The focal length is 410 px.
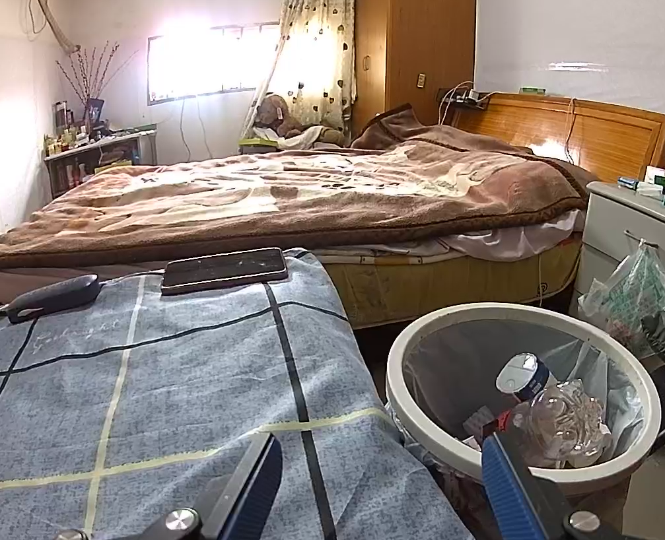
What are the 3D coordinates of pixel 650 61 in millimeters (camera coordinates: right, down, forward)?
(1076, -819, 981)

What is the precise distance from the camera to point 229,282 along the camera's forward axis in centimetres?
48.0

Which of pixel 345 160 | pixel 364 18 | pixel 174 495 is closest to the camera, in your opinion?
pixel 174 495

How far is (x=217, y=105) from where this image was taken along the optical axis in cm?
270.5

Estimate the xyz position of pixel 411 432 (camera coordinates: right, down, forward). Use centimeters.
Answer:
(5.3, 10.9, 25.6)

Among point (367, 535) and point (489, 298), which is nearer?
point (367, 535)

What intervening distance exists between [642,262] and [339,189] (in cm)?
90.2

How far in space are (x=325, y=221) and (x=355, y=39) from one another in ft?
7.543

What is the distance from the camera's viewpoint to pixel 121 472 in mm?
222

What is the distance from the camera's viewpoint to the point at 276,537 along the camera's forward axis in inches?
7.09

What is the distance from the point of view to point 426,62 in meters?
2.114

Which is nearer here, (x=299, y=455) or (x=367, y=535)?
(x=367, y=535)

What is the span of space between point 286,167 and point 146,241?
0.977 metres

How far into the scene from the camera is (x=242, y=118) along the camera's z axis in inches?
108.50

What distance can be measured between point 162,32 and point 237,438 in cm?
308.0

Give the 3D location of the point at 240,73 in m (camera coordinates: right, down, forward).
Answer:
(-0.686, -1.427, 2.645)

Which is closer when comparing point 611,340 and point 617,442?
point 617,442

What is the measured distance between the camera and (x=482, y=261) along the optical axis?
0.916m

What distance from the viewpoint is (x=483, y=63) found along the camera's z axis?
2.069 meters

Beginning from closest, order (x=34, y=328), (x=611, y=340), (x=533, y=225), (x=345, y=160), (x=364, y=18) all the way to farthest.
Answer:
(x=611, y=340), (x=34, y=328), (x=533, y=225), (x=345, y=160), (x=364, y=18)

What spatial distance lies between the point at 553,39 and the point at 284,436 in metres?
1.991

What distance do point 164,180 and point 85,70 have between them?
169.2 cm

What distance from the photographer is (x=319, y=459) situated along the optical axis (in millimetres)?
228
